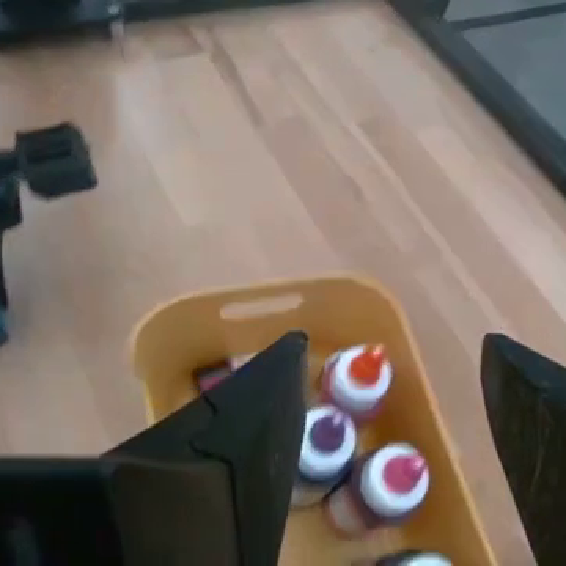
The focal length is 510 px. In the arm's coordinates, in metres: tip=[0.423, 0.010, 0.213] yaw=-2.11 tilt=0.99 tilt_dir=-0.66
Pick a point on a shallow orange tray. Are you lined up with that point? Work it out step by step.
Shallow orange tray: at (216, 324)
Going straight down, the gripper lands at: (302, 542)
Error right in the picture ~ -0.059 m
Error up in the picture ~ 0.096 m
Picture right, in the arm's axes = (cos(yaw), sin(yaw)) = (cos(-2.11), sin(-2.11)) = (-0.513, -0.858)
Picture up, in the arm's axes = (-sin(yaw), cos(yaw)) = (0.858, -0.513)
Move = error right * picture right + error up * picture up = -0.059 * (-0.513, -0.858) + 0.096 * (0.858, -0.513) = (0.113, 0.001) m
Target = tip + move = (0.423, 0.010) + (0.113, 0.001) = (0.536, 0.011) m
Length of the move = sqrt(0.113**2 + 0.001**2) = 0.113 m
Lined up (within 0.02 m)? 0.113 >= 0.02, so no
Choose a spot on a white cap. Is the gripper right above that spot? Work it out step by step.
White cap: at (390, 502)
Going straight down, the gripper lands at: (302, 542)
Error right in the picture ~ 0.028 m
Error up in the picture ~ 0.003 m
Picture right, in the arm's axes = (cos(yaw), sin(yaw)) = (cos(-2.11), sin(-2.11)) = (-0.513, -0.858)
Picture up, in the arm's axes = (-sin(yaw), cos(yaw)) = (0.858, -0.513)
Move = error right * picture right + error up * picture up = 0.028 * (-0.513, -0.858) + 0.003 * (0.858, -0.513) = (-0.012, -0.026) m
Target = tip + move = (0.423, 0.010) + (-0.012, -0.026) = (0.411, -0.016) m
Length of the move = sqrt((-0.012)**2 + (-0.026)**2) = 0.029 m
Lined up (within 0.02 m)? 0.029 >= 0.02, so no
